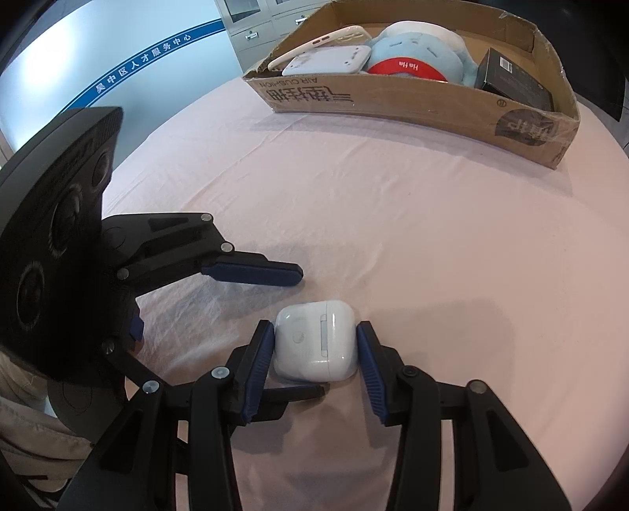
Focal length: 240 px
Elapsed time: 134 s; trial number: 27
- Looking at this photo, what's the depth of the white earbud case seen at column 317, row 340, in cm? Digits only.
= 10.1
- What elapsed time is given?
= 134 s
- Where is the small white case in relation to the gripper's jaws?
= It is between the two blue-padded jaws.
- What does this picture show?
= A black gripper with blue pads is around a small white case on a table with a pale pink cloth, with a box of items behind it.
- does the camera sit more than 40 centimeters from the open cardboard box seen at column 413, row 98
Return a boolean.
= False
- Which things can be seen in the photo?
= Gripper, white case, tablecloth, cardboard box, assorted items, cabinets
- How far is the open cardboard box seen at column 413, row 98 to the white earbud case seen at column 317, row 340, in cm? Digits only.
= 22.2
